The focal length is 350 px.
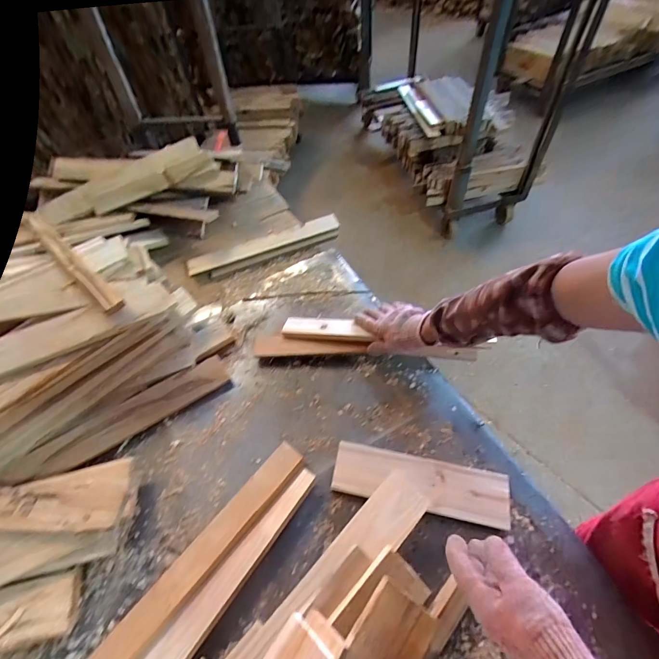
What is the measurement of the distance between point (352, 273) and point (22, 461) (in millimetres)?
764

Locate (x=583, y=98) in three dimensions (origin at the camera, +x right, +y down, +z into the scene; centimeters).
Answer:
(121.9, -111.3, 168.1)

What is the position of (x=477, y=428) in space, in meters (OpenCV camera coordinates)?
(0.265, 0.177, 0.626)

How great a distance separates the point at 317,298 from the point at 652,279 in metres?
0.643

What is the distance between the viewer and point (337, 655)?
36.2 centimetres

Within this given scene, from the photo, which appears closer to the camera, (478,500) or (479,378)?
(478,500)

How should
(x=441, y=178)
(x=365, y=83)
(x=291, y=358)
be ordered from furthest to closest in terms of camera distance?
(x=365, y=83) > (x=441, y=178) > (x=291, y=358)

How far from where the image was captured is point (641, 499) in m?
0.465

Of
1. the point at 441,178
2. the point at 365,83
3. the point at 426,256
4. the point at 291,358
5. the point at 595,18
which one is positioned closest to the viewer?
the point at 291,358

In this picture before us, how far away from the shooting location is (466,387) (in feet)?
4.585

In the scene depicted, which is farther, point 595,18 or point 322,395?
point 595,18

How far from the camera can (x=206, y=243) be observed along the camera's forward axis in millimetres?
978

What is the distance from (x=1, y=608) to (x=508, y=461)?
79.0cm

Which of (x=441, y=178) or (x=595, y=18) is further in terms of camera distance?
(x=441, y=178)

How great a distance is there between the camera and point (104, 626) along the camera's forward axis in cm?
51.5

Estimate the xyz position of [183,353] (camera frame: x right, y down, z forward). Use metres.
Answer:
(-0.316, 0.052, 0.757)

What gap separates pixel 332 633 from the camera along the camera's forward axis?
0.387 metres

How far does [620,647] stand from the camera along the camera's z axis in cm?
45.2

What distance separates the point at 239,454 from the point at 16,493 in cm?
34.7

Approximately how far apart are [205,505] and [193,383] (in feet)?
0.762

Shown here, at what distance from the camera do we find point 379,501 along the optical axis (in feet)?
1.673

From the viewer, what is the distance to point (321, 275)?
0.877m

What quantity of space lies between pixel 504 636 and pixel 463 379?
3.736ft
